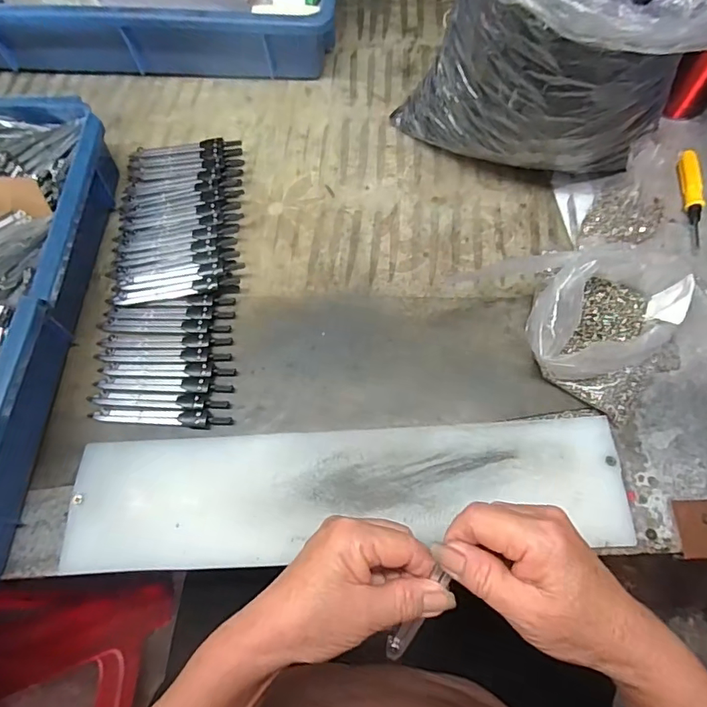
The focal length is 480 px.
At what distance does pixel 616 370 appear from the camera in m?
0.371

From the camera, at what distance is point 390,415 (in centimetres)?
38.4

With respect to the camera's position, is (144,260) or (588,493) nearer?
(588,493)

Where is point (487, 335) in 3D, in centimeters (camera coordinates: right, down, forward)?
(11.4, -1.6, 40.8)

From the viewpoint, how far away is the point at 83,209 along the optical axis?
400 mm

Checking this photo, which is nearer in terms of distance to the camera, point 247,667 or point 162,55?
point 247,667

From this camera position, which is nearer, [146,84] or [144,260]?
[144,260]

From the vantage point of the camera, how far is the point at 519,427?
14.37 inches

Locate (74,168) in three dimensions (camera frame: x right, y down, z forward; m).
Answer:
(-0.228, -0.152, 0.391)

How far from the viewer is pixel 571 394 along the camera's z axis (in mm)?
376

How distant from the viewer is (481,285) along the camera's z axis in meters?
0.429

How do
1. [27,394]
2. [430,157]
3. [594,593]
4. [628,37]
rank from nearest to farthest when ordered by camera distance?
[594,593] < [628,37] < [27,394] < [430,157]

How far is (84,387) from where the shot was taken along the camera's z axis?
395mm

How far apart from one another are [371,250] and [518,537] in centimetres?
28.7

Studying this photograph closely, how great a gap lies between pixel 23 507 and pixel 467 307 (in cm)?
38.6

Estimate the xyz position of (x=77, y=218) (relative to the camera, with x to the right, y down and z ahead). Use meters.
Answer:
(-0.226, -0.110, 0.390)

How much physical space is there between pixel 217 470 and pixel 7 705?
2.579 feet

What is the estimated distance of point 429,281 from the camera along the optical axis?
43.2 cm

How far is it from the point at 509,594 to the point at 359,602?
7.7cm

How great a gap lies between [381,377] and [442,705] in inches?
9.17

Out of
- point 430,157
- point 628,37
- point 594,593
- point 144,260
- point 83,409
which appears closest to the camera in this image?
point 594,593

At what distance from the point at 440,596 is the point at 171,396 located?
24.9 centimetres

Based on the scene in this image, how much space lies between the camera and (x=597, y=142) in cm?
39.5
